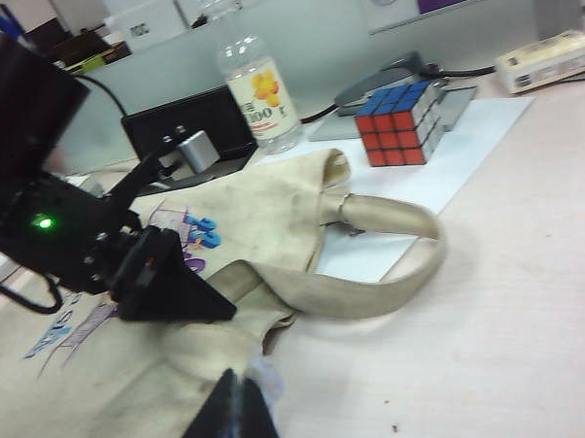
1. By how much should the gripper move forward to bring its tips level with the white paper sheet at column 363, row 257?
Options: 518mm | 322mm | 125mm | 200mm
200mm
2. How far are you from the bag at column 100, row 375? Measure from the fingertips.
Options: 2193mm | 538mm | 1086mm | 266mm
266mm
3. Side of the white paper sheet at column 363, row 257 with respect to the end effector: left or right?
Options: left | right
right
